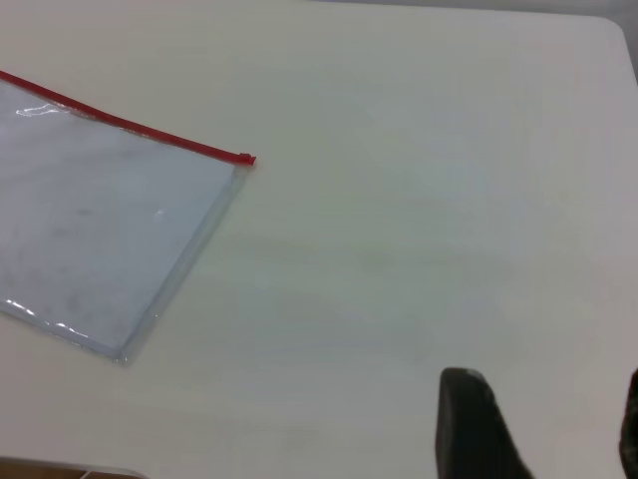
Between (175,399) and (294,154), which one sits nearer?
(175,399)

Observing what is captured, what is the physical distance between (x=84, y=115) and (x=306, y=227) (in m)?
0.27

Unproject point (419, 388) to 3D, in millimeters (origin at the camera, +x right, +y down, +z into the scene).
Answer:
(84, 115, 485)

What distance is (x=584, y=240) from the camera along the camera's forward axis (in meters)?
0.55

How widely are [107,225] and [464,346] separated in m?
0.34

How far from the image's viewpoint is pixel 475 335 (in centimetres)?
50.6

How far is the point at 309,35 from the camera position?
699mm

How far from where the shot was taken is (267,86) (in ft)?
2.16

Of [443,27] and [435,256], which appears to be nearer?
[435,256]

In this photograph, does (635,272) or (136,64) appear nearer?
(635,272)

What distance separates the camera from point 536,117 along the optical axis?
628mm

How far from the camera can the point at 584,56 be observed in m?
0.67

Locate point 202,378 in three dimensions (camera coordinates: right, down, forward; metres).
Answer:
(-0.090, 0.109, 0.493)

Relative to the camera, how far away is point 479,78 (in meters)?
0.66

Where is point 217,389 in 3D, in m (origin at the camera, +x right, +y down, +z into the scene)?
(-0.077, 0.116, 0.488)

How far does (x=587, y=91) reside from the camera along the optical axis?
0.65m

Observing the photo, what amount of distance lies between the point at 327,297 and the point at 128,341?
0.563 feet

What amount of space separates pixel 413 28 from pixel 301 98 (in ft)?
0.54

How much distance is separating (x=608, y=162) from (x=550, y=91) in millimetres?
103

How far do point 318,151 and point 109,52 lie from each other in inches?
10.92

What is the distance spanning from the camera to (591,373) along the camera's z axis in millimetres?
486
